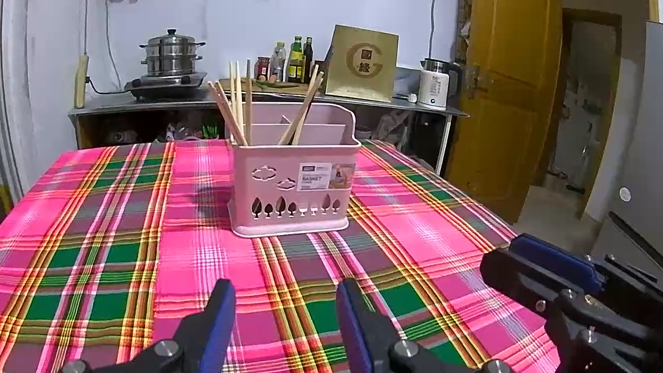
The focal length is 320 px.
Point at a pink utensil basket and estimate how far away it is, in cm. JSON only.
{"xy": [287, 189], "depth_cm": 36.0}
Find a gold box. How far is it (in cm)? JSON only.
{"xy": [361, 60], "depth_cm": 121.7}
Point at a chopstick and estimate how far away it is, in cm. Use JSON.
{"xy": [298, 121], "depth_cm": 36.0}
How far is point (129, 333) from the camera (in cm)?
22.9
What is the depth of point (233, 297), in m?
0.116
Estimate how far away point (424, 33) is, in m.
1.574
